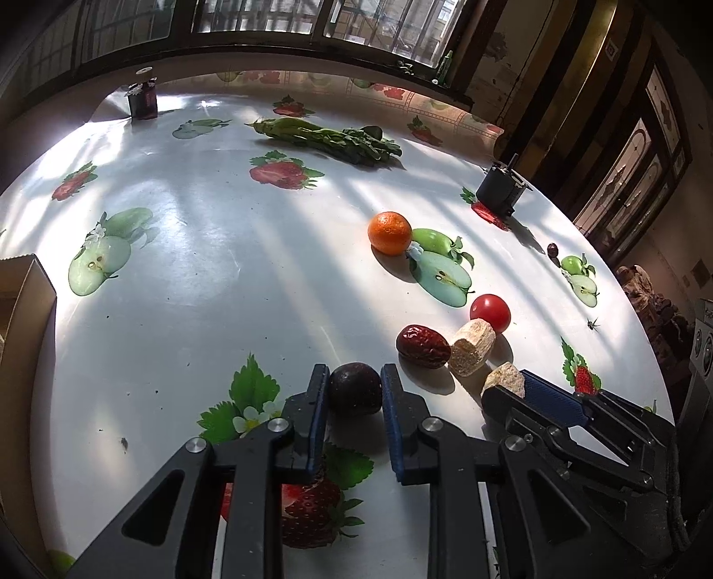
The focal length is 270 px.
Switching sharp focus from the red tomato located at <490, 311> to the small dark fruit located at <553, 250>, should the focus distance move farther or nearer?
Answer: farther
If a torch held at the camera lights two identical objects, which ends up lit more weakly, the small dark fruit located at <553, 250> or the tan cut chunk?
Answer: the small dark fruit
To guard the dark plum against a sideways collision with the small dark fruit located at <553, 250>, on which side of the dark plum should a bumper go, left or right?
Answer: right
If I stand where the camera is, which way do I move my hand to go from the small dark fruit located at <553, 250> to the dark plum, left or right?
Answer: left
Splitting the photo down the middle, which half would be safe to throw away if the tan cut chunk is needed, left or right?
Answer: left
